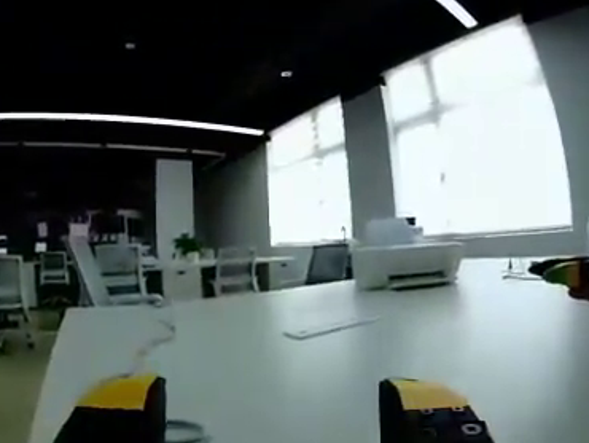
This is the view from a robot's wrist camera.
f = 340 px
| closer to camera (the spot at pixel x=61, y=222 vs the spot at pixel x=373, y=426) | The spot at pixel x=373, y=426. |
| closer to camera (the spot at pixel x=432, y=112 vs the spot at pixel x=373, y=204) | The spot at pixel x=432, y=112. |
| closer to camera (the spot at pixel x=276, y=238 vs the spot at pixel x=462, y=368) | The spot at pixel x=462, y=368. |
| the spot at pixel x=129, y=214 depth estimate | 16.3 feet. |
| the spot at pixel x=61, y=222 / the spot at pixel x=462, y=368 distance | 17.7 feet. |
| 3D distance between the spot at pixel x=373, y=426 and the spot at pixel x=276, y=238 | 15.6 feet. |
